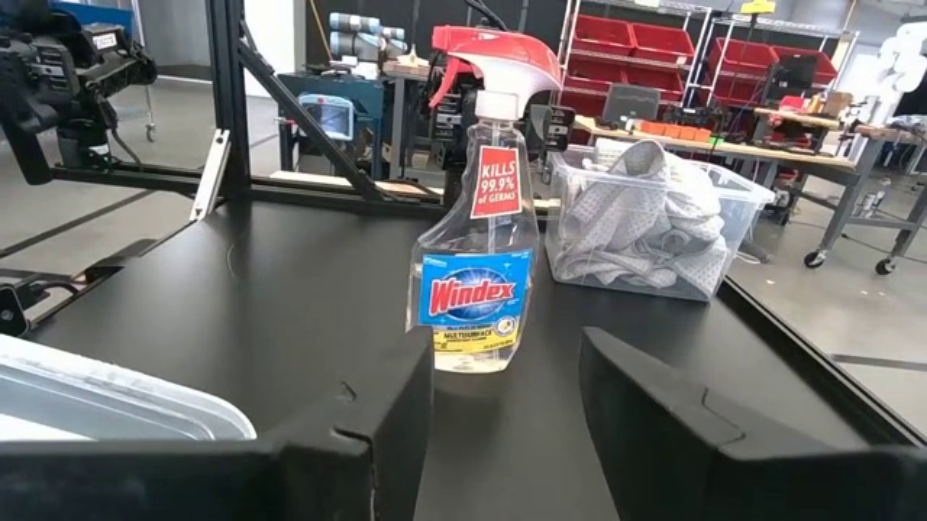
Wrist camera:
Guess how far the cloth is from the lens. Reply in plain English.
As far as I can tell, the cloth is 21.9 in from the camera.
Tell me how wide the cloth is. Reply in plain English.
The true width of the cloth is 7.4 in.
